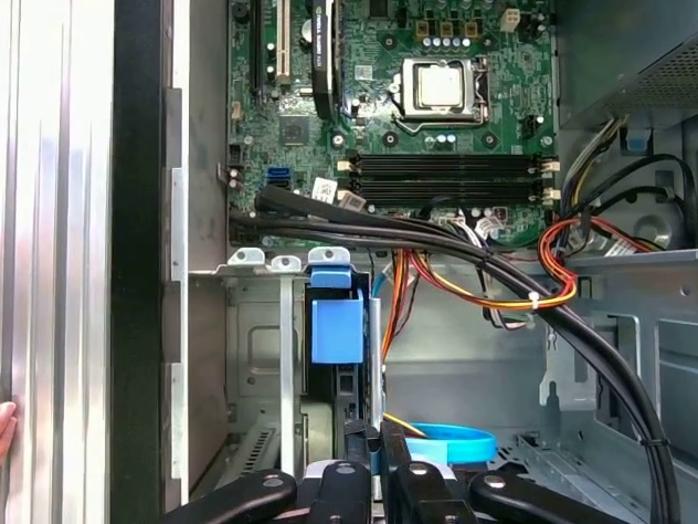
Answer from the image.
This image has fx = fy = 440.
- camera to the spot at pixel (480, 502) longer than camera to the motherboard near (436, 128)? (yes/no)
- no
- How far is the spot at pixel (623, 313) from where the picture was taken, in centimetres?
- around 25.2 centimetres
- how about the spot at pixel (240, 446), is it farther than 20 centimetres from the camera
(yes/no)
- yes
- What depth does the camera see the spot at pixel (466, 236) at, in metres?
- around 0.287 metres
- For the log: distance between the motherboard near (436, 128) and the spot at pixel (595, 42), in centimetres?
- around 11.6 centimetres
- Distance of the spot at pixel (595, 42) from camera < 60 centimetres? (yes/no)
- yes
